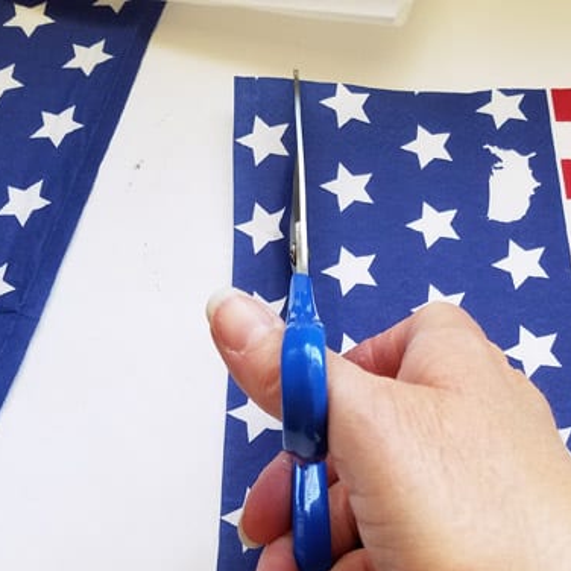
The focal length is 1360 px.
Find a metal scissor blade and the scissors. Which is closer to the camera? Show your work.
Metal scissor blade: pixel (299, 192), depth ≈ 53.7 cm
Scissors: pixel (307, 398), depth ≈ 40.7 cm
Depths: 40.7 < 53.7
Answer: scissors
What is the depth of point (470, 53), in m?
0.64
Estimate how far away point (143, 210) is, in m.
0.57
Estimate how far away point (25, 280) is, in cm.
54.7
